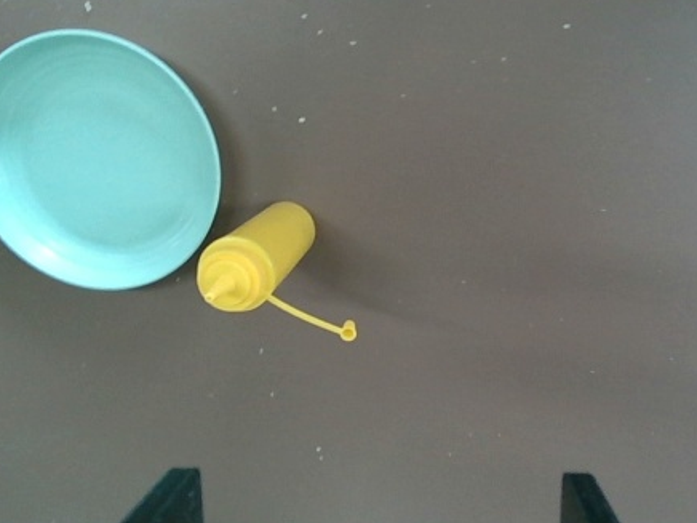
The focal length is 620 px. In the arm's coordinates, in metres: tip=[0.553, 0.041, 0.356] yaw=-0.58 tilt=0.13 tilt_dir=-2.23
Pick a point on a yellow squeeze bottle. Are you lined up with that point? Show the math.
Yellow squeeze bottle: at (240, 271)
Going straight down, the gripper lands at: (414, 230)
Error right in the image ≈ -0.099 m
Error up in the image ≈ 0.007 m (measured parallel to the ground, though from here the point appears below the landing spot)
Image right, in the arm's axes = (cos(yaw), sin(yaw)) = (cos(-0.58), sin(-0.58)) = (0.836, -0.548)
Image up, in the arm's axes = (-sin(yaw), cos(yaw)) = (0.548, 0.836)
Move = error right × image right + error up × image up = -0.099 × (0.836, -0.548) + 0.007 × (0.548, 0.836) = (-0.079, 0.060) m
New position = tip + move = (0.553, 0.041) + (-0.079, 0.060) = (0.474, 0.101) m
Distance to move = √((-0.079)² + 0.060²) = 0.099 m
Lined up (within 0.02 m)? 0.099 ≥ 0.02, so no
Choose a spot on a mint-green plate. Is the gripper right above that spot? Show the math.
Mint-green plate: at (91, 162)
Going straight down, the gripper lands at: (414, 230)
Error right in the image ≈ -0.256 m
Error up in the image ≈ 0.061 m
Image right, in the arm's axes = (cos(yaw), sin(yaw)) = (cos(-0.58), sin(-0.58)) = (0.836, -0.548)
Image up, in the arm's axes = (-sin(yaw), cos(yaw)) = (0.548, 0.836)
Move = error right × image right + error up × image up = -0.256 × (0.836, -0.548) + 0.061 × (0.548, 0.836) = (-0.181, 0.191) m
New position = tip + move = (0.553, 0.041) + (-0.181, 0.191) = (0.372, 0.232) m
Distance to move = √((-0.181)² + 0.191²) = 0.263 m
Lined up (within 0.02 m)? 0.263 ≥ 0.02, so no
